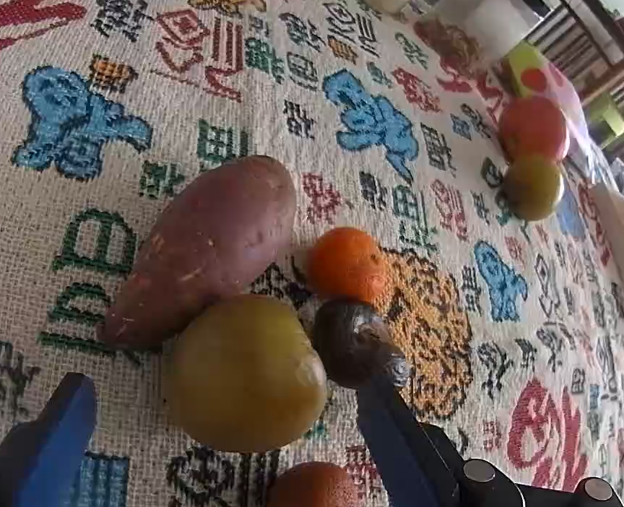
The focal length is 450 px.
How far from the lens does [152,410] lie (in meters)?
0.132

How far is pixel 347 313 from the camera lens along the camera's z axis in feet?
0.528

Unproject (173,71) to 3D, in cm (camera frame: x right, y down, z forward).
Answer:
(-6.4, -8.9, 19.6)

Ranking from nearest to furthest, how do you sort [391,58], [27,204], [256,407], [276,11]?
[256,407] < [27,204] < [276,11] < [391,58]

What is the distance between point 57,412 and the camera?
0.257 ft

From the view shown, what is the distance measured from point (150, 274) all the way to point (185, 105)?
0.101 metres

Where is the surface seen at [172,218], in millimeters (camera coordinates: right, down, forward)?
(-43, -11, 132)

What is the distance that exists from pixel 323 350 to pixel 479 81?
37.2 cm

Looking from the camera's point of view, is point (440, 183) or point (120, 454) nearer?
point (120, 454)

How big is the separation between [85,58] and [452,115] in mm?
270

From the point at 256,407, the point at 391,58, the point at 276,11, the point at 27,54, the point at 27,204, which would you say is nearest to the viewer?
the point at 256,407

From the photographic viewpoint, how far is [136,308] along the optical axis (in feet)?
0.401

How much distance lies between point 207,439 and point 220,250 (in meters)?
0.056

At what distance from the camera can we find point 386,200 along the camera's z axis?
238 mm

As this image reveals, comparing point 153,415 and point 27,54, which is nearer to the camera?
point 153,415

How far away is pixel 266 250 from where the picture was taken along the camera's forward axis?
0.482 feet

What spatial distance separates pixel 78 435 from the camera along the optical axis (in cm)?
8.4

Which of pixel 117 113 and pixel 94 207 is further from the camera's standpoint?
pixel 117 113

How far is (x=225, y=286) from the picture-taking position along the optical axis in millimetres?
137

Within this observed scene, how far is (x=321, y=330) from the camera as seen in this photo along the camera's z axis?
0.518 feet

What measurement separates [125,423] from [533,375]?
9.54 inches

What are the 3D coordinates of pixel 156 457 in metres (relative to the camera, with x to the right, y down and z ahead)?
(-0.048, 0.066, 0.126)

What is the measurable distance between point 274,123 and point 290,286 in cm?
8.5
